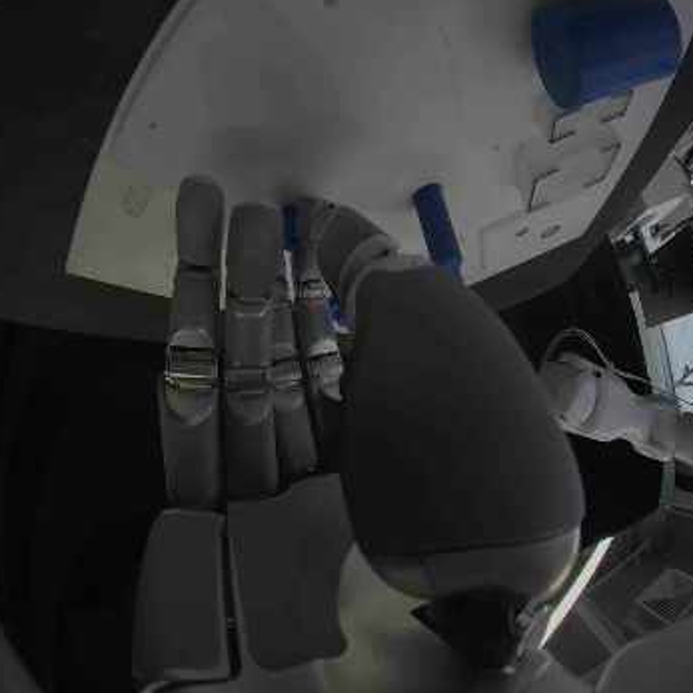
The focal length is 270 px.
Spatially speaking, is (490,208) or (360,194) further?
(490,208)

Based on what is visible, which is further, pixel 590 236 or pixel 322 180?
pixel 590 236

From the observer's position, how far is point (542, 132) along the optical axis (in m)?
0.101

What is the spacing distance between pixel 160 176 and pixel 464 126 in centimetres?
13.4

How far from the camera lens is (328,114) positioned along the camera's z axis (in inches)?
3.08

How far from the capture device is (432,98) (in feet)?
0.257

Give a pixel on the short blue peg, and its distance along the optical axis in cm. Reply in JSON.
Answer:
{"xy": [436, 228], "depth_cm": 12.1}

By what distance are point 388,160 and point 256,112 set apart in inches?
2.28

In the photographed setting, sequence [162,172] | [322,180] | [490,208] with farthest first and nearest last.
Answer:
1. [490,208]
2. [322,180]
3. [162,172]

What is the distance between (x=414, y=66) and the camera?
0.067 metres

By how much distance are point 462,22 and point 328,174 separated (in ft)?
0.234

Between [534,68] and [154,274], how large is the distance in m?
0.233

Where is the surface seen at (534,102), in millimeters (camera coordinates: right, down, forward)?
(94, -96, 91)

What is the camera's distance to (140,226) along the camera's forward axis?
0.111m

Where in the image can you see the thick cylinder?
(606,44)

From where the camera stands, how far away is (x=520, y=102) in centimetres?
9.1

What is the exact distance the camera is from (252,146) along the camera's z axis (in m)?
0.082

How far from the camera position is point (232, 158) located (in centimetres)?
8.4

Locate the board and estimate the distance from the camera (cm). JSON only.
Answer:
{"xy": [332, 92], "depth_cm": 7.1}

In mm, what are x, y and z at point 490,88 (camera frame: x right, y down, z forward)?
(62, -89, 84)
